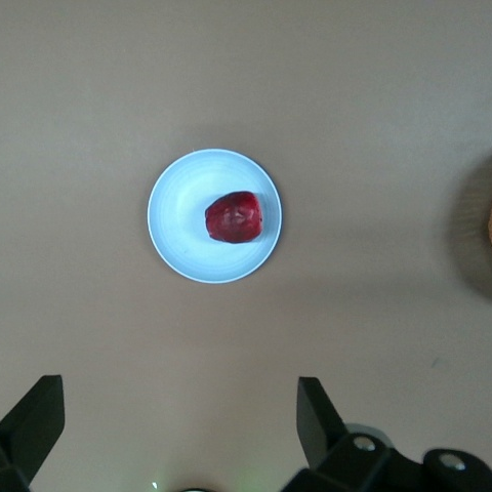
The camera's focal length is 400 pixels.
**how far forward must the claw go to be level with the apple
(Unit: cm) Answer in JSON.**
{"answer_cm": 38.5}

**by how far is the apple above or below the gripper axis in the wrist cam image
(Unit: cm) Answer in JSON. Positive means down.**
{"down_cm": -7.6}

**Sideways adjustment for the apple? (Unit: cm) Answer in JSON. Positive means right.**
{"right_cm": 4.8}

